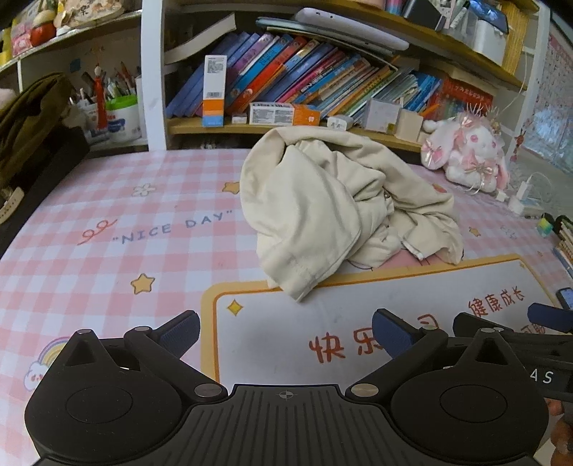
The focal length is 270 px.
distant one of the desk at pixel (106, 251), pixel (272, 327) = The desk at pixel (106, 251).
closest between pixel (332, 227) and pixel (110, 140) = Pixel (332, 227).
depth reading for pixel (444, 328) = 226 mm.
